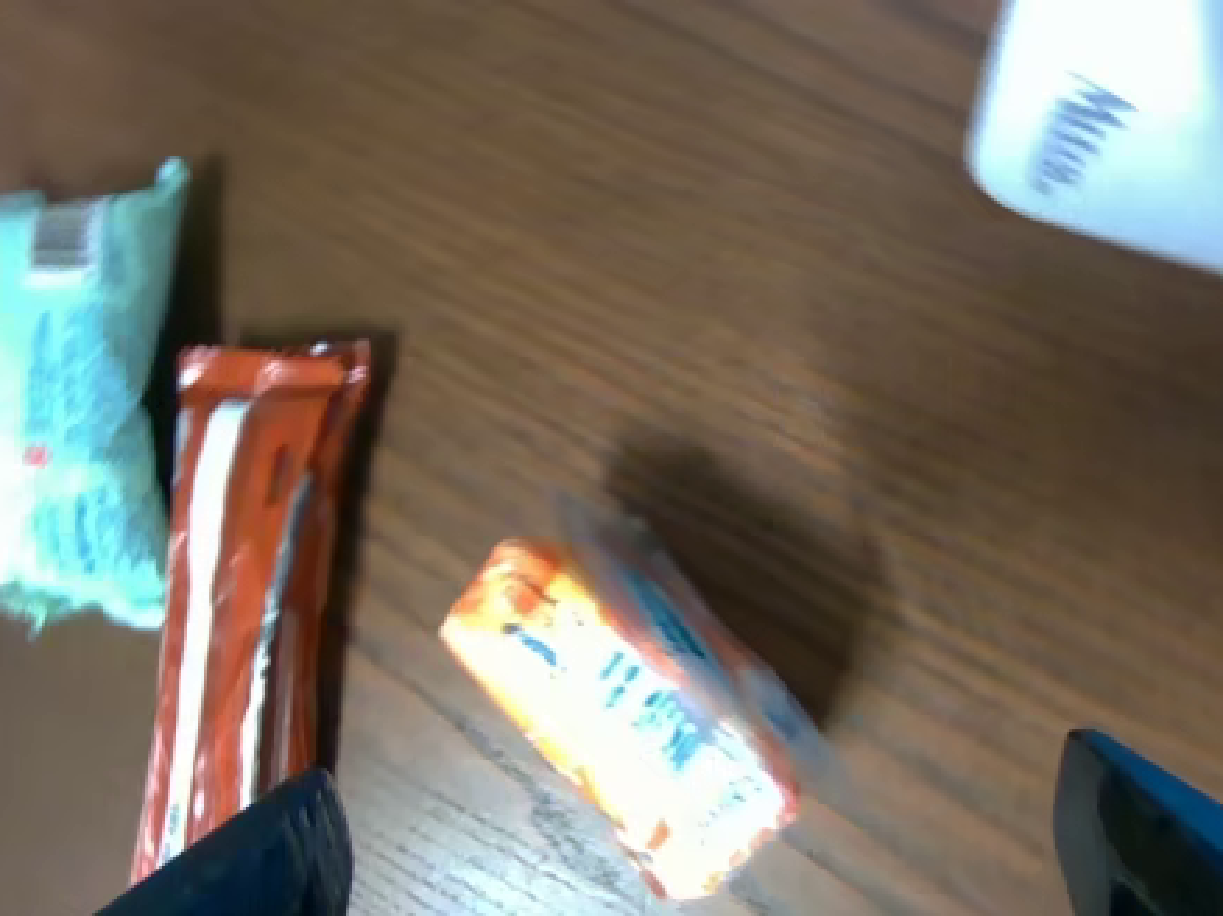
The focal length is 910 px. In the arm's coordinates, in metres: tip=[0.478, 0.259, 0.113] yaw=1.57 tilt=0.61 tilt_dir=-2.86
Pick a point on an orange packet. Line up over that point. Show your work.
Orange packet: at (649, 707)
Spot straight below the gripper: (746, 759)
Offset right in the image: about -0.017 m
Offset up in the image: about 0.008 m
Image right, in the arm's axes = (cos(yaw), sin(yaw)) = (cos(1.57), sin(1.57)) = (0.001, 1.000)
Image up, in the arm's axes = (-sin(yaw), cos(yaw)) = (-1.000, 0.001)
Move = offset right * image right + offset up * image up = -0.017 * (0.001, 1.000) + 0.008 * (-1.000, 0.001) = (-0.008, -0.017) m
Target = tip + move = (0.478, 0.259) + (-0.008, -0.017) = (0.470, 0.242) m
Length of the move = sqrt((-0.008)^2 + (-0.017)^2) = 0.019 m
Lined up to begin with (within 0.02 m)? 0.019 < 0.02, so yes
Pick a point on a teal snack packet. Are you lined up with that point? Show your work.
Teal snack packet: at (9, 498)
Spot straight below the gripper: (746, 759)
Offset right in the image: about -0.178 m
Offset up in the image: about 0.053 m
Image right, in the arm's axes = (cos(yaw), sin(yaw)) = (cos(1.57), sin(1.57)) = (0.001, 1.000)
Image up, in the arm's axes = (-sin(yaw), cos(yaw)) = (-1.000, 0.001)
Move = offset right * image right + offset up * image up = -0.178 * (0.001, 1.000) + 0.053 * (-1.000, 0.001) = (-0.053, -0.178) m
Target = tip + move = (0.478, 0.259) + (-0.053, -0.178) = (0.425, 0.081) m
Length of the move = sqrt((-0.053)^2 + (-0.178)^2) = 0.186 m
Lined up (within 0.02 m)? 0.186 >= 0.02, so no
